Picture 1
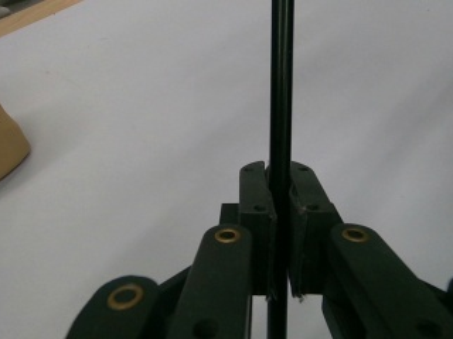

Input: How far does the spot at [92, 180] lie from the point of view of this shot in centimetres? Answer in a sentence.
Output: I'd estimate 21.0cm.
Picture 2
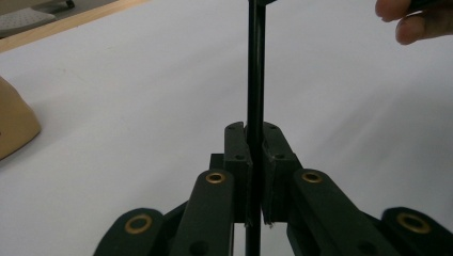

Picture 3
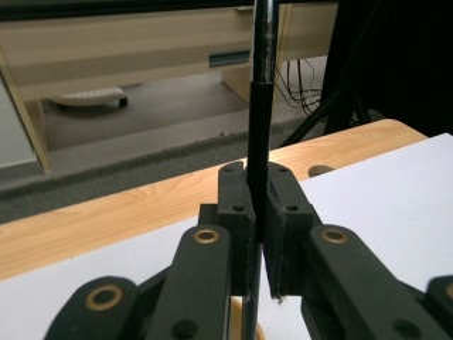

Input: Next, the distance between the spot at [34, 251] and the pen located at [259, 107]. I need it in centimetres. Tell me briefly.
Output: Somewhere around 34.1cm.
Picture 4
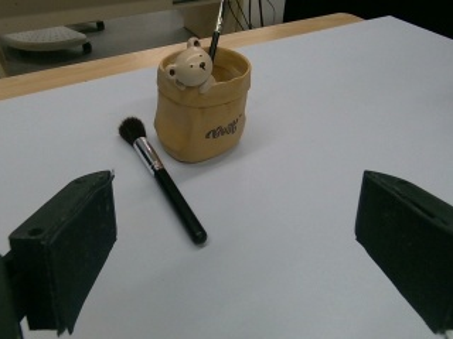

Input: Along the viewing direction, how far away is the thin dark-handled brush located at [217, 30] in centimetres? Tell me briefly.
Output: Maybe 27.4cm.
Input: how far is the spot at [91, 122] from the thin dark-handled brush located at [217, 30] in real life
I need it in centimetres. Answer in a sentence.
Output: That's roughly 15.5cm.
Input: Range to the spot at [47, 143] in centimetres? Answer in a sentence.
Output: It's roughly 28.0cm from the lens.
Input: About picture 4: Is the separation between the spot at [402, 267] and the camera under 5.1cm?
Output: No.
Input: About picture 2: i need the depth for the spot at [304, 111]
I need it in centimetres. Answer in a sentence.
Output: The depth is 22.6cm.
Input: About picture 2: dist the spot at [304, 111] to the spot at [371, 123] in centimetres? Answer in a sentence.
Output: It comes to 6.2cm.
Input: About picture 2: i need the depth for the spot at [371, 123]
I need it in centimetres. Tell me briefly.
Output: Around 21.5cm.
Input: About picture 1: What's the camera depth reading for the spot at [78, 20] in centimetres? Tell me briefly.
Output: 33.6cm or so.
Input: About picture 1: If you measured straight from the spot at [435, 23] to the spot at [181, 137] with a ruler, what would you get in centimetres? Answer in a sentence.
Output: The distance is about 24.8cm.
